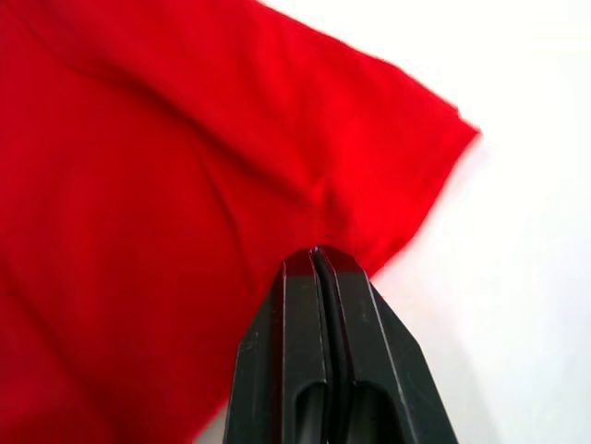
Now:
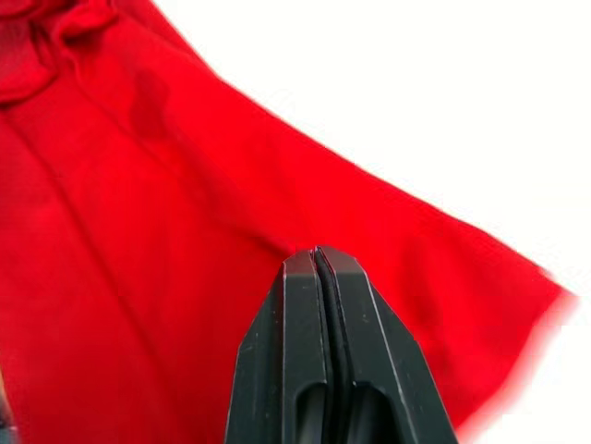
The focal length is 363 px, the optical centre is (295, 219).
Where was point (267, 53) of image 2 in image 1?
out of view
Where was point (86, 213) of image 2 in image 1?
out of view
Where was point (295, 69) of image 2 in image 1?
out of view
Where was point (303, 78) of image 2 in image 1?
out of view
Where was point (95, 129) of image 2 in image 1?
out of view
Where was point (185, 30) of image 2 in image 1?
out of view
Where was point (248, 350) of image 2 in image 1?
on the gripper
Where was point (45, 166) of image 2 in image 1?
out of view
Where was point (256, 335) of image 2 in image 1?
on the gripper
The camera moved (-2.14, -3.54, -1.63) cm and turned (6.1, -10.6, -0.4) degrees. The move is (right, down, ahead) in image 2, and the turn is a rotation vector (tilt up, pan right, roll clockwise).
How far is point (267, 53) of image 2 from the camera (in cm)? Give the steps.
Same point in image 1: out of view, so can't triangulate
Depth by eye ~ 20.7 cm
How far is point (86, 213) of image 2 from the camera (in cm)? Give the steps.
Same point in image 1: out of view, so can't triangulate
Depth by eye ~ 16.6 cm
